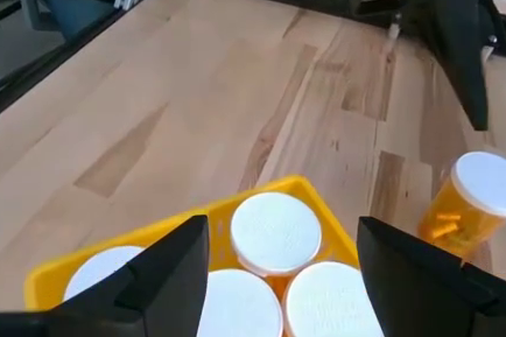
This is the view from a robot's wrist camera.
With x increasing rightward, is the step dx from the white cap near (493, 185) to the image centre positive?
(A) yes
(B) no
B
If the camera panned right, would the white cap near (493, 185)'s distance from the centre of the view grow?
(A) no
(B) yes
A
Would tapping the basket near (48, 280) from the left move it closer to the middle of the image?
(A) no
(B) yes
B
